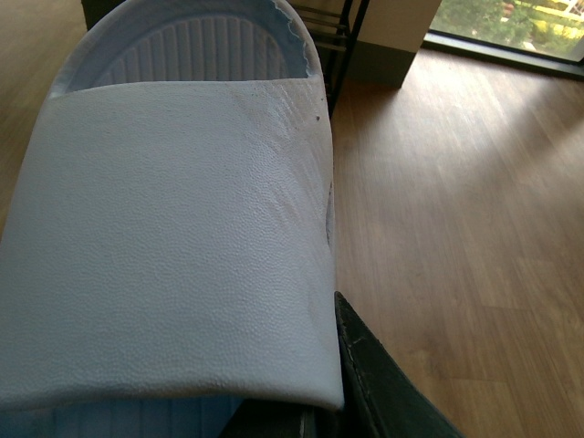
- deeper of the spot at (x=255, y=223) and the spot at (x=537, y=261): the spot at (x=537, y=261)
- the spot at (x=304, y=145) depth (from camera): 0.082 m
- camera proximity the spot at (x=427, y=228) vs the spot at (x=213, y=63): the spot at (x=213, y=63)
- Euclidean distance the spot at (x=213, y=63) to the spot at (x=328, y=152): 0.045 m
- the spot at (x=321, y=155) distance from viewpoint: 0.088 m
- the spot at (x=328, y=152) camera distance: 0.091 m
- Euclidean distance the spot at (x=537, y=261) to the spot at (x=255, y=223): 0.906 m
